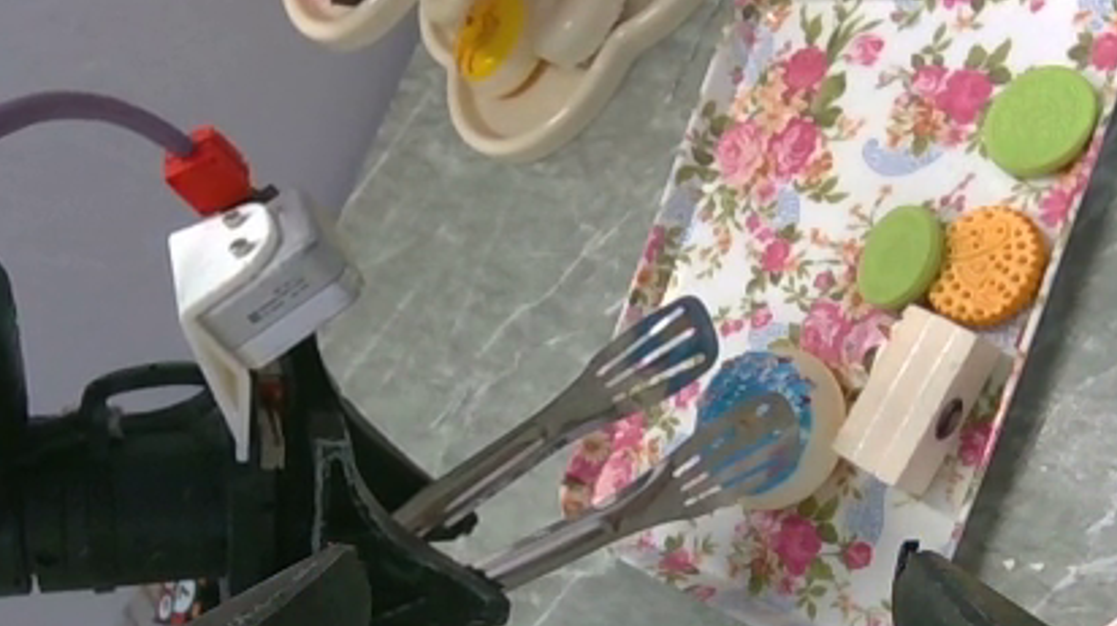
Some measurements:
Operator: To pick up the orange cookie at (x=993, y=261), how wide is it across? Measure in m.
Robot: 0.039 metres.
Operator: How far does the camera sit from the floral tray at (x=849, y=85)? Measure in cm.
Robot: 49.3 centimetres.
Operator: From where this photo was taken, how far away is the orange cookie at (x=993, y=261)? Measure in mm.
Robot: 412 millimetres.
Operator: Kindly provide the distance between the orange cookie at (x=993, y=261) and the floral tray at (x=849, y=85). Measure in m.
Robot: 0.131 metres.
